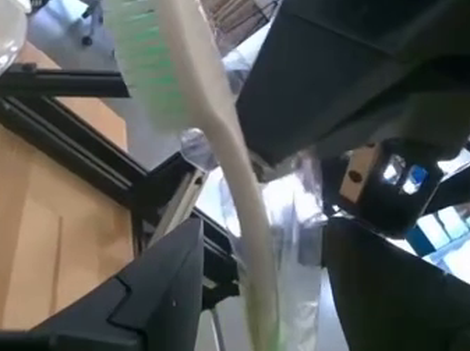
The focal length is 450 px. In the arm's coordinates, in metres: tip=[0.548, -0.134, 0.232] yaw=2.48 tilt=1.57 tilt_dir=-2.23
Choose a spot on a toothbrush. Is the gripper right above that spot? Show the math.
Toothbrush: pixel (156, 20)
Going straight down, the gripper lands: below the image
Gap right in the image ~ -0.053 m
Gap up in the image ~ -0.017 m (measured parallel to the ground, though from here the point appears above the landing spot)
Image right, in the arm's axes = (cos(yaw), sin(yaw)) = (cos(2.48), sin(2.48)) = (-0.789, 0.614)
Image up, in the arm's axes = (-sin(yaw), cos(yaw)) = (-0.614, -0.789)
Move = gap right * image right + gap up * image up = -0.053 * (-0.789, 0.614) + (-0.017) * (-0.614, -0.789) = (0.052, -0.019) m
Target = tip + move = (0.548, -0.134) + (0.052, -0.019) = (0.600, -0.153) m
Distance to move = sqrt(0.052**2 + (-0.019)**2) = 0.055 m
Lined up (within 0.02 m)? 0.055 >= 0.02, so no
